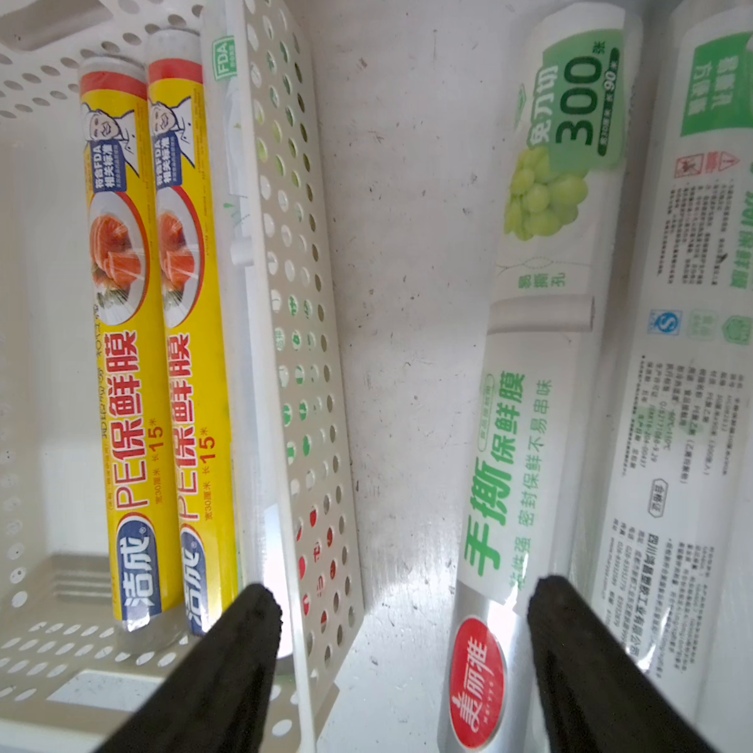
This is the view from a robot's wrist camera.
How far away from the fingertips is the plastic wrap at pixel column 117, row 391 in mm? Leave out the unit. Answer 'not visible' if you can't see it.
211
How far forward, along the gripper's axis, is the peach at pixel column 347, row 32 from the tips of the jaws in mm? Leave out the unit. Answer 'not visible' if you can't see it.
not visible
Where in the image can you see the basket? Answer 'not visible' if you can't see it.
column 300, row 325
